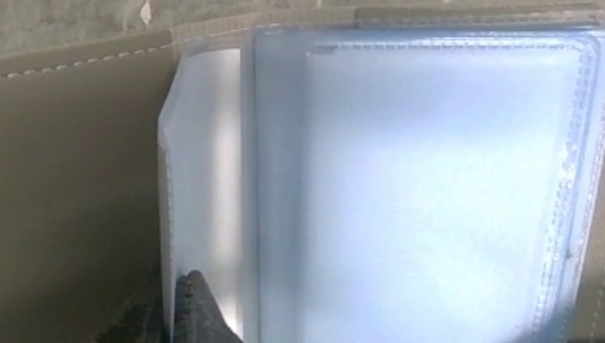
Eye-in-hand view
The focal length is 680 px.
Roughly how much farther back than the spot at (166,172) is the spot at (543,312) in cm? Round it.
Answer: 2cm.
camera to the spot at (60,105) distance pls
In cm, please. Round it.
Answer: 12cm.
What depth would a depth sensor at the camera report for the spot at (137,81) in cm? Round it.
Answer: 13cm.
What is the distance between the spot at (220,41) and the spot at (60,105), measured point to point in cm? Round it.
Answer: 4cm.
How far apart are the spot at (137,81) and the spot at (597,176) in real space, point to point in cm? Round it.
Answer: 9cm.
depth from camera for the spot at (229,89)
In cm, please. Round it.
Answer: 14cm.
What's the length of the vector from the spot at (229,89) to the spot at (543,312) in cm? Round it.
Answer: 8cm.
